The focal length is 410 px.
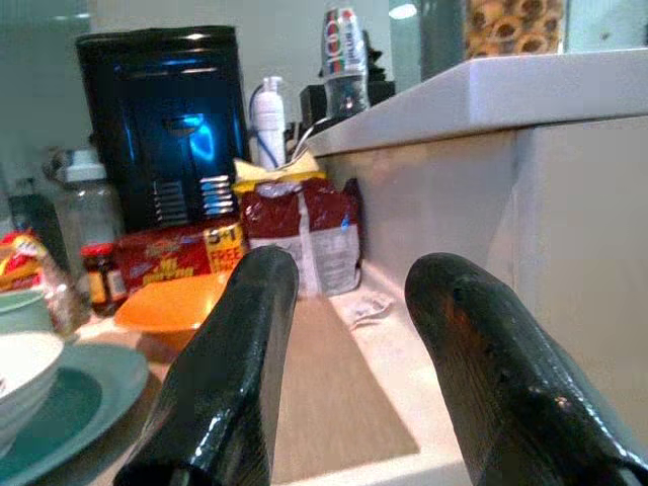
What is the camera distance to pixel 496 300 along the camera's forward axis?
0.072 meters

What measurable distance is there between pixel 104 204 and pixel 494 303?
59.7 centimetres

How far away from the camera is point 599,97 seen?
0.705 ft

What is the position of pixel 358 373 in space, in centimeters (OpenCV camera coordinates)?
(2.9, 10.8, 32.9)

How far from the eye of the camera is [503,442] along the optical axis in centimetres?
6.1

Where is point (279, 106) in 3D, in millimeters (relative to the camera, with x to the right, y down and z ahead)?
(-70, -214, 664)

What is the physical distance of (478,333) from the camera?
0.223 feet

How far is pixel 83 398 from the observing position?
305 millimetres

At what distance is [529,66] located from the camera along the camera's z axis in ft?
0.682

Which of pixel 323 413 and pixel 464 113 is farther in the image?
pixel 323 413

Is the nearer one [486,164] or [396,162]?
[486,164]

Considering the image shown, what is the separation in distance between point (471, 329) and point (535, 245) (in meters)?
0.171

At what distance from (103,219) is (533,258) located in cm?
53.3

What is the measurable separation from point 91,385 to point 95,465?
9.6 cm

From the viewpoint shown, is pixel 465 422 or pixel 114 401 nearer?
pixel 465 422

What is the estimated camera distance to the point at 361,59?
2.101 ft

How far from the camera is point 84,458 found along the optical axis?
0.247 meters

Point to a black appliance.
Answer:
[167,123]
